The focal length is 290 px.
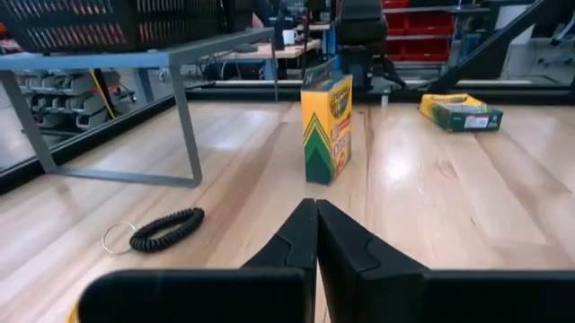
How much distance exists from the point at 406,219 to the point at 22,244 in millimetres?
328

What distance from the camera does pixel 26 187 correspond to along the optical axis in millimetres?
333

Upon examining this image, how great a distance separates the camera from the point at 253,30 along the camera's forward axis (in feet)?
1.60

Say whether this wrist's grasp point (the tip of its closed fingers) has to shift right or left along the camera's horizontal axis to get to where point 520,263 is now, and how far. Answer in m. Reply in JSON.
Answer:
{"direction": "right", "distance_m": 0.148}

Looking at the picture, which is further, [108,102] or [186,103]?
[108,102]

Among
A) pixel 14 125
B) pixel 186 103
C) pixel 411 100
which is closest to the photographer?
pixel 186 103

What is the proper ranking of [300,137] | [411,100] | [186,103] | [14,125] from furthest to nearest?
[14,125], [411,100], [300,137], [186,103]

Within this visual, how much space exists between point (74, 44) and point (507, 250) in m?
0.40

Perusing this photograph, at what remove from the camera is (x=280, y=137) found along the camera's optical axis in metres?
0.42

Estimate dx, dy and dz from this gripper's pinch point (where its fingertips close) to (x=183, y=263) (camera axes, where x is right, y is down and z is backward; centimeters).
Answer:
(-8.9, 5.5, -10.7)

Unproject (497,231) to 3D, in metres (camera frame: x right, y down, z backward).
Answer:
(0.163, 0.053, -0.226)

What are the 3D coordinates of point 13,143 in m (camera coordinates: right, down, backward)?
(-2.566, -0.196, -2.679)

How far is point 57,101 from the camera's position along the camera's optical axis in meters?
2.44

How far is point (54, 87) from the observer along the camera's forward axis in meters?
2.34

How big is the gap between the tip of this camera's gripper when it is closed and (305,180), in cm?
20.2

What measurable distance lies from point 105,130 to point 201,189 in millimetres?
248

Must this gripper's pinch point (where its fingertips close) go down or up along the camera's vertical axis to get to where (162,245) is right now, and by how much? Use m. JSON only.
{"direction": "down", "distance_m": 0.045}

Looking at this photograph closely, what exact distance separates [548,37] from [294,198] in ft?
15.11

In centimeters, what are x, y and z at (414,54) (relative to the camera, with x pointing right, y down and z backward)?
(153.4, -135.3, -355.8)

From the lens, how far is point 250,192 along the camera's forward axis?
0.972 feet

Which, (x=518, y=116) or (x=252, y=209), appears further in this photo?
(x=518, y=116)

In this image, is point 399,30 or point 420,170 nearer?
point 420,170

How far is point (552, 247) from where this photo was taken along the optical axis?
0.21 metres

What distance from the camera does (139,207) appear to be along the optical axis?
0.28 meters

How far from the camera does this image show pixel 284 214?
261 millimetres

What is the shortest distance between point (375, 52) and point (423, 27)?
3.50 metres

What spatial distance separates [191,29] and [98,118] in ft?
8.71
